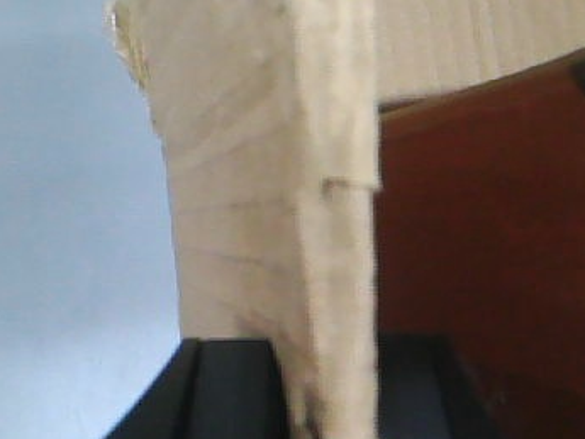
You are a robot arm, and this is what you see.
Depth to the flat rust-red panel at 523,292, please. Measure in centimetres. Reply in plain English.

The z-distance from the camera to the flat rust-red panel at 523,292 is 17.0 centimetres.

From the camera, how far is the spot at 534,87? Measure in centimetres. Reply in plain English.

Seen from the camera, the spot at 534,87 lies at a depth of 15.2 centimetres.

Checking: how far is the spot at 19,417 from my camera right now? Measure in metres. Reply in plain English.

The spot at 19,417 lies at roughly 1.181 metres from the camera.

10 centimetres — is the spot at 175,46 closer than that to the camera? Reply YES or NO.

NO

